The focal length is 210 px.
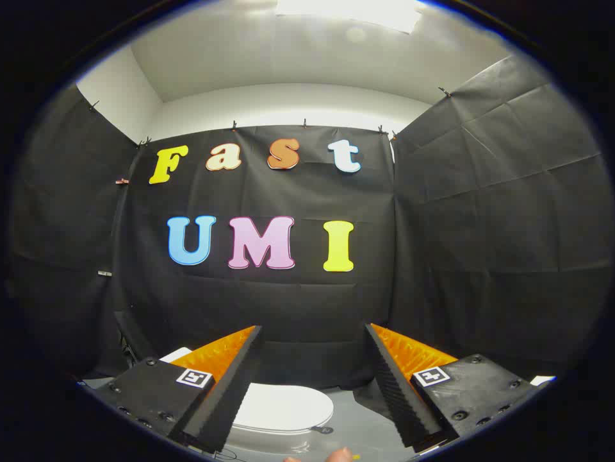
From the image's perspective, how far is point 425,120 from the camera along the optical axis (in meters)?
0.962

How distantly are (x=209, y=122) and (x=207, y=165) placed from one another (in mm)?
958

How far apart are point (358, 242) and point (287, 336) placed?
0.751 meters

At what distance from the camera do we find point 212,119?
166.3cm

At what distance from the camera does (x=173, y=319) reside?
3.270ft

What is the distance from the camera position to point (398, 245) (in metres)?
1.148

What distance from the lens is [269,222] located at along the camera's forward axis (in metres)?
1.156

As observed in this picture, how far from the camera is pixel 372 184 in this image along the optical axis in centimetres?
124.7

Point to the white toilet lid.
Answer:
[281,409]

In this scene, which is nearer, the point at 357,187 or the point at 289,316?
the point at 289,316

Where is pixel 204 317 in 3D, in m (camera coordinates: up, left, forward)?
(-0.594, 0.632, 1.024)

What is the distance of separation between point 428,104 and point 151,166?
3.511m

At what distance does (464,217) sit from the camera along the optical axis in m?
0.730

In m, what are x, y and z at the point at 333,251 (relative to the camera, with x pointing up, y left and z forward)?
(-0.133, -0.144, 1.141)

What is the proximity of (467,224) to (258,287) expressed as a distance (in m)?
1.118

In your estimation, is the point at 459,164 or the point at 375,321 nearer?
the point at 459,164

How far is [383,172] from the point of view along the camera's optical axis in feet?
4.138

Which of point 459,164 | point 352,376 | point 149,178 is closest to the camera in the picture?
point 459,164
